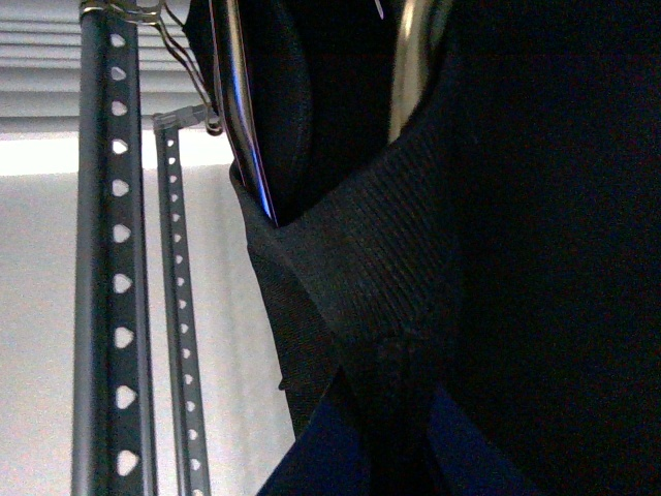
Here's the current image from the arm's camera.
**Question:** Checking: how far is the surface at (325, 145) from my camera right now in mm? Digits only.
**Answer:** 128

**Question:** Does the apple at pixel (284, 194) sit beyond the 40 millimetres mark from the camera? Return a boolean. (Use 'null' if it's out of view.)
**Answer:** null

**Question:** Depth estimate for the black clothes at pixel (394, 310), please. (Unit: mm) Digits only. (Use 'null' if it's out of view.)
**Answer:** 63

